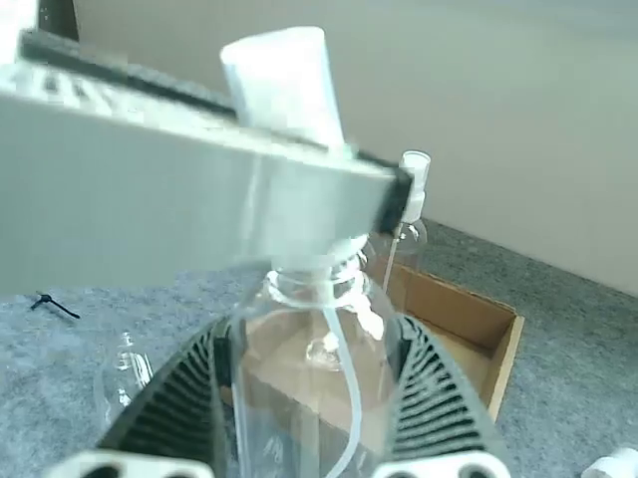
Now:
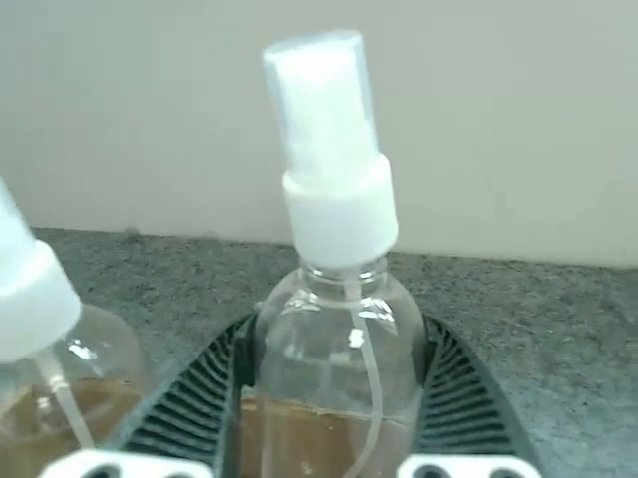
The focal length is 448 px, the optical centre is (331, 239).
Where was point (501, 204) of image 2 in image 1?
[594, 242]
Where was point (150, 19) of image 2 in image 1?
[424, 73]
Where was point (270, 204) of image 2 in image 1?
[445, 196]
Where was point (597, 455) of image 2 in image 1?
[598, 373]
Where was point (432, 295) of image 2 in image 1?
[531, 280]
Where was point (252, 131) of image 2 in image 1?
[454, 151]
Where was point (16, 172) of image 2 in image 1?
hidden
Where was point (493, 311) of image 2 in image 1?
[566, 300]
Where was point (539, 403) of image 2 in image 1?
[576, 345]
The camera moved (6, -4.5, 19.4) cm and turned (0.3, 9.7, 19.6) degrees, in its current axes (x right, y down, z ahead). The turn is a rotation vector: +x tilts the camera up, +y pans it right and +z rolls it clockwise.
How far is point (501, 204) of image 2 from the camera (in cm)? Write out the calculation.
Match in image 1: (594, 242)
Lens distortion: small
With the camera's turn undone = (594, 242) rotated by (-0.3, -9.7, -19.6) degrees = (489, 175)
Disparity in y = 175 - 204 = -29 px
Pixels from centre = 175 - 239 = -64 px
Depth = (focal length · move down - pixels from centre · move ahead) / disparity = (448 · (-4.5) - (-64) · 19.4) / (-29) = (-2016 - (-1241.6)) / (-29) = -774.4 / (-29) = 26.7 cm
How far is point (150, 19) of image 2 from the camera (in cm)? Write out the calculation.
Match in image 1: (424, 73)
Lens distortion: small
With the camera's turn undone = (424, 73) rotated by (-0.3, -9.7, -19.6) degrees = (289, 69)
Disparity in x = 289 - 150 = 139 px
Pixels from centre = 289 - 331 = -42 px
Depth = (focal length · move right - pixels from centre · move ahead) / disparity = (448 · 6 - (-42) · 19.4) / 139 = (2688 - (-814.8)) / 139 = 3502.8 / 139 = 25.2 cm
